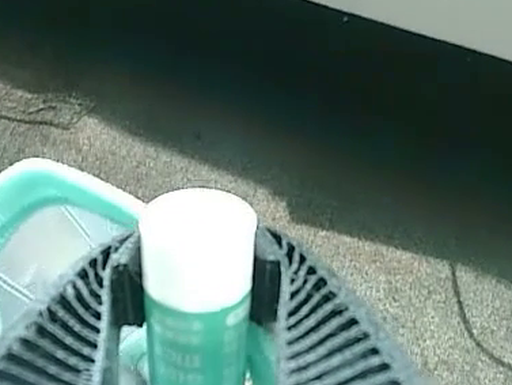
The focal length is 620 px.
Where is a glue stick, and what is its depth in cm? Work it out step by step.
Pixel: (197, 233)
Edges: (147, 337), (246, 337)
Span in pixels = 246 - 147 = 99 px
True span ≈ 1.9 cm
Depth = focal length · true span / span in pixels = 620 · 1.9 / 99 = 11.9 cm
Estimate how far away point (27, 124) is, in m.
0.403
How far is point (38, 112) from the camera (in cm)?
40.8
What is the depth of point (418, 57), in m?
0.400
